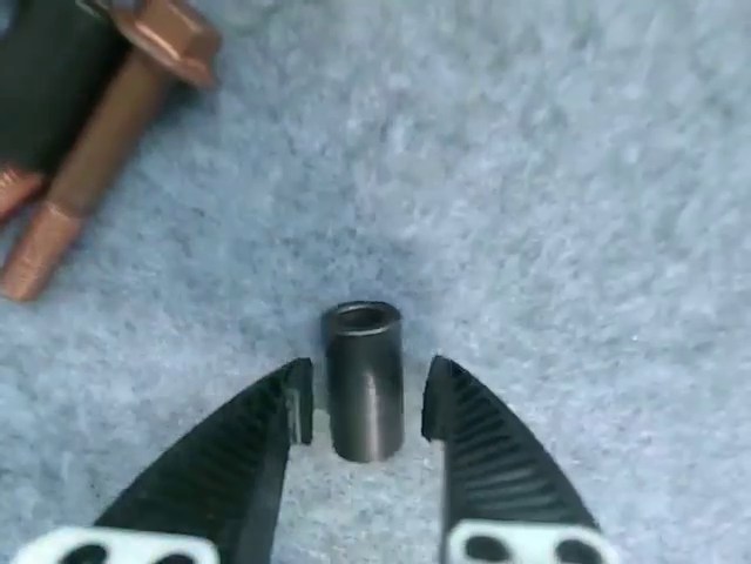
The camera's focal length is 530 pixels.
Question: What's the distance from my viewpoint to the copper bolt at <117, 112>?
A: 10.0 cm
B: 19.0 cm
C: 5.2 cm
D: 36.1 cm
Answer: A

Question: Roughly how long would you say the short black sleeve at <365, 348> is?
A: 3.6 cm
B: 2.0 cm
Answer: A

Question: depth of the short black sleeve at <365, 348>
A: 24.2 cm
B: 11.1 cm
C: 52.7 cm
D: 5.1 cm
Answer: B

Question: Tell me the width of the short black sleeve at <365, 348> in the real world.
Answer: 1.7 cm

